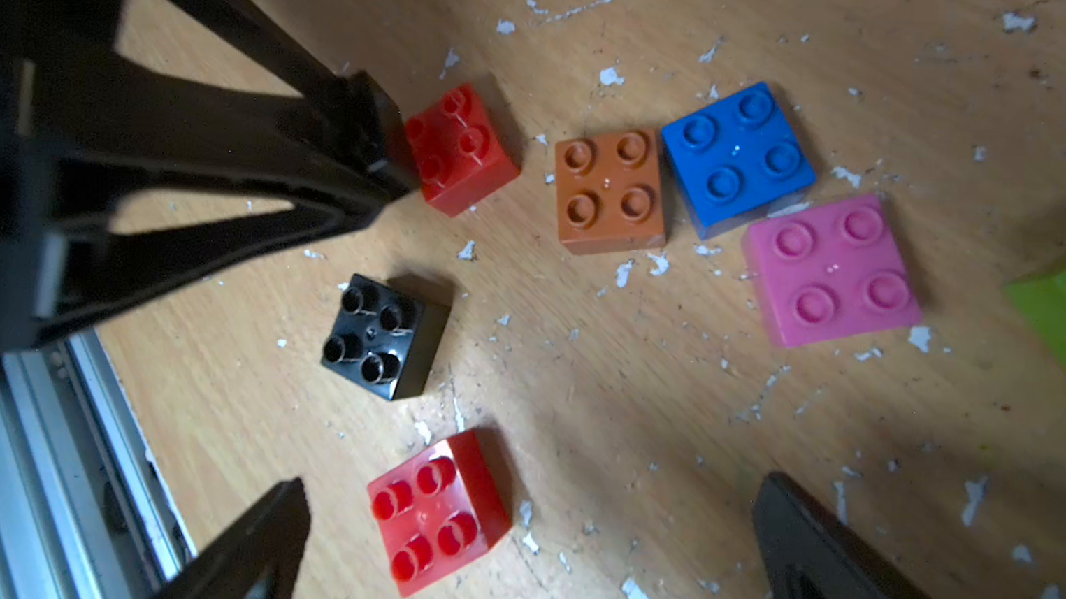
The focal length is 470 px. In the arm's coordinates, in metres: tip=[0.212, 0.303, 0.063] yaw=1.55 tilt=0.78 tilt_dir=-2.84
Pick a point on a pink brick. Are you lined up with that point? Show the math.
Pink brick: at (825, 261)
Where the gripper would land if lowered vertically: (574, 456)
Error right in the picture ≈ 0.070 m
Error up in the picture ≈ 0.049 m
Picture right, in the arm's axes = (cos(yaw), sin(yaw)) = (cos(1.55), sin(1.55)) = (0.021, 1.000)
Picture up, in the arm's axes = (-sin(yaw), cos(yaw)) = (-1.000, 0.021)
Move = error right × picture right + error up × picture up = 0.070 × (0.021, 1.000) + 0.049 × (-1.000, 0.021) = (-0.048, 0.071) m
Target = tip + move = (0.212, 0.303) + (-0.048, 0.071) = (0.164, 0.374) m
Distance to move = √((-0.048)² + 0.071²) = 0.086 m
Lined up (within 0.02 m)? 0.086 ≥ 0.02, so no
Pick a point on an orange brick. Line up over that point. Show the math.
Orange brick: at (611, 208)
Where the gripper would land if lowered vertically: (574, 456)
Error right in the picture ≈ 0.017 m
Error up in the picture ≈ 0.067 m
Picture right, in the arm's axes = (cos(yaw), sin(yaw)) = (cos(1.55), sin(1.55)) = (0.021, 1.000)
Picture up, in the arm's axes = (-sin(yaw), cos(yaw)) = (-1.000, 0.021)
Move = error right × picture right + error up × picture up = 0.017 × (0.021, 1.000) + 0.067 × (-1.000, 0.021) = (-0.067, 0.018) m
Target = tip + move = (0.212, 0.303) + (-0.067, 0.018) = (0.145, 0.321) m
Distance to move = √((-0.067)² + 0.018²) = 0.069 m
Lined up already (within 0.02 m)? 0.069 ≥ 0.02, so no
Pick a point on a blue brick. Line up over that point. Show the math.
Blue brick: at (737, 156)
Where the gripper would land if lowered vertically: (574, 456)
Error right in the picture ≈ 0.052 m
Error up in the picture ≈ 0.079 m
Picture right, in the arm's axes = (cos(yaw), sin(yaw)) = (cos(1.55), sin(1.55)) = (0.021, 1.000)
Picture up, in the arm's axes = (-sin(yaw), cos(yaw)) = (-1.000, 0.021)
Move = error right × picture right + error up × picture up = 0.052 × (0.021, 1.000) + 0.079 × (-1.000, 0.021) = (-0.078, 0.054) m
Target = tip + move = (0.212, 0.303) + (-0.078, 0.054) = (0.134, 0.357) m
Distance to move = √((-0.078)² + 0.054²) = 0.095 m
Lined up already (within 0.02 m)? 0.095 ≥ 0.02, so no
